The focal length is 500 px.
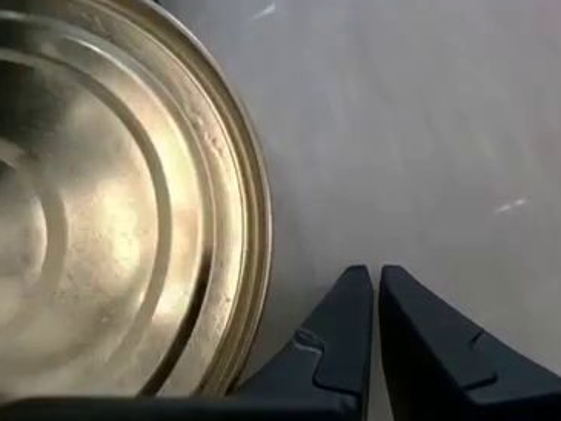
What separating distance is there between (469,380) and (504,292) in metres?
0.056

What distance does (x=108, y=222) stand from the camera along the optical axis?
0.343 ft

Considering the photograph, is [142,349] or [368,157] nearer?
[142,349]

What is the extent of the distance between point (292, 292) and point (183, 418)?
72mm

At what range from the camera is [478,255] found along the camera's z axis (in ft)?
0.369

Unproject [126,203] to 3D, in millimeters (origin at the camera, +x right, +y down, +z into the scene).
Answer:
(-30, -1, 105)

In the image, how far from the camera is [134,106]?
106 mm

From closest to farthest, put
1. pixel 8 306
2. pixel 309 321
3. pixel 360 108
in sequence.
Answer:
pixel 309 321 < pixel 8 306 < pixel 360 108

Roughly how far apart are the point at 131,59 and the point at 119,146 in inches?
0.70

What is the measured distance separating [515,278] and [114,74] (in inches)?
3.82

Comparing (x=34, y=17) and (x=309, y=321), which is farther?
(x=34, y=17)

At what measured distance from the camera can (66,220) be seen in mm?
106

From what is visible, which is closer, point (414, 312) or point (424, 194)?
point (414, 312)

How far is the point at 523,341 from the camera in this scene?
0.103 meters

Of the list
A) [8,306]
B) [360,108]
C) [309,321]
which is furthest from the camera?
[360,108]

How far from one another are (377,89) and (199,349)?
7.4 cm

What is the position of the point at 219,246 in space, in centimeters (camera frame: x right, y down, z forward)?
(-1.1, 0.7, 9.8)

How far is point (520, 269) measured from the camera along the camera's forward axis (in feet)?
0.358

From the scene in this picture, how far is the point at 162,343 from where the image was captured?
0.095 m

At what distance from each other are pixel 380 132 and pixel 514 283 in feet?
0.154

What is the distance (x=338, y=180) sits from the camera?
0.116 m

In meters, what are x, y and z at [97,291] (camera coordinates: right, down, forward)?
(-0.035, 0.016, 0.101)

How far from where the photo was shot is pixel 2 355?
9.8 centimetres
